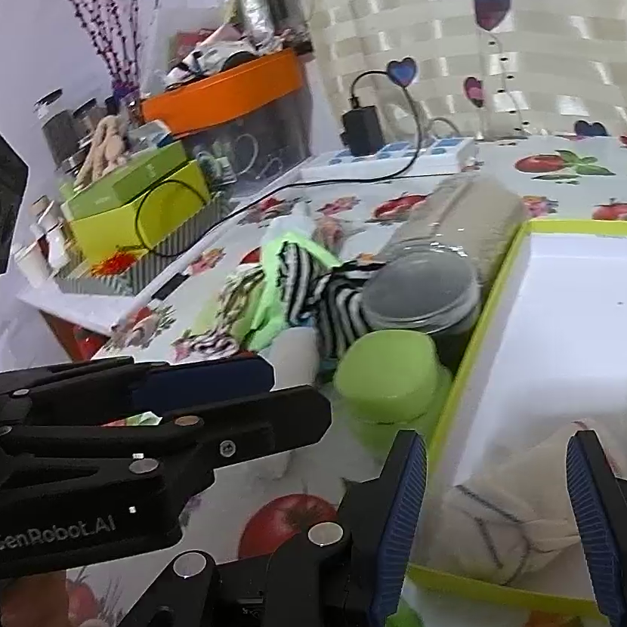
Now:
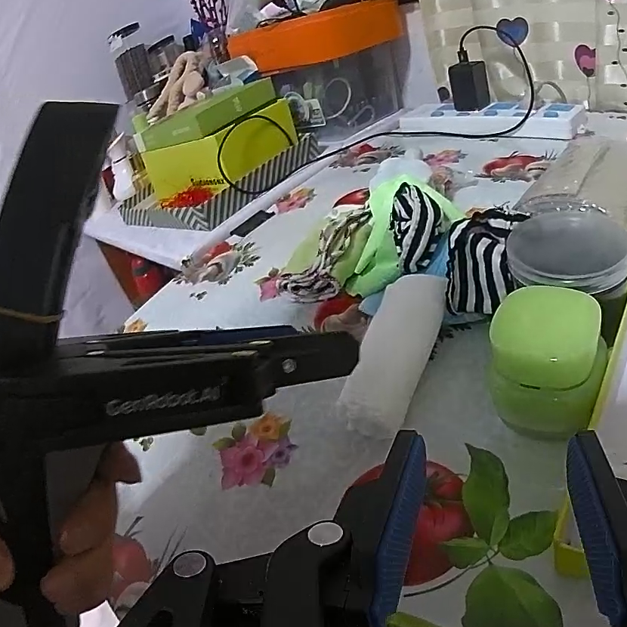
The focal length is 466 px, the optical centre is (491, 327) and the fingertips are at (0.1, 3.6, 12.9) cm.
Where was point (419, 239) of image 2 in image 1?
[296, 294]
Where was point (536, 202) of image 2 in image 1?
[395, 249]
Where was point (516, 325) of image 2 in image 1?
[360, 369]
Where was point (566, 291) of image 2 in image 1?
[404, 333]
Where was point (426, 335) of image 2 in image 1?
[303, 382]
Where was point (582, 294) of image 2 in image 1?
[418, 334]
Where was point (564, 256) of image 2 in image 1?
[409, 299]
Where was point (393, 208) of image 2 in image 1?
[278, 266]
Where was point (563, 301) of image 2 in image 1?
[402, 342]
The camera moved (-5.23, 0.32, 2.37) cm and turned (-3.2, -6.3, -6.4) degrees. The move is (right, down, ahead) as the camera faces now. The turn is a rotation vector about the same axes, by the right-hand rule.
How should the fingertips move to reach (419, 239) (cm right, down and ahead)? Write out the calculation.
Match in image 1: (296, 294)
Lens distortion: too large to triangulate
Depth ~ 29.7 cm
Right of the camera = (x - centre x) * depth / focal length = (419 - 491) * 29.7 / 466 = -4.6 cm
Down from the camera = (y - centre y) * depth / focal length = (239 - 327) * 29.7 / 466 = -5.6 cm
Offset = (right, down, depth) - fingertips = (-4.6, -5.6, 29.7) - (0.1, 3.6, 12.9) = (-4.7, -9.2, 16.8) cm
If I closed now, would that point be between the fingertips? no
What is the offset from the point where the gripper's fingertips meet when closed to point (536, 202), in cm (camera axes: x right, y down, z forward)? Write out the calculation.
Match in image 1: (395, 249)
Lens distortion: small
Corrected for the turn = (395, 249) rotated by (3.2, 6.3, 6.4) degrees = (457, 216)
Shift in x = 457 - 536 = -79 px
Pixels from centre = 457 - 491 = -34 px
Depth = (focal length * move right - pixels from centre * move ahead) / shift = (466 * (-5.23) - (-34) * 2.37) / (-79) = (-2437.18 - (-80.58)) / (-79) = -2356.6 / (-79) = 29.8 cm
Right of the camera ~ 3.0 cm
Down from the camera ~ -8.2 cm
Offset = (right, down, depth) - fingertips = (3.0, -8.2, 29.8) - (0.1, 3.6, 12.9) = (2.9, -11.8, 16.9) cm
If I closed now, would that point be between the fingertips? no
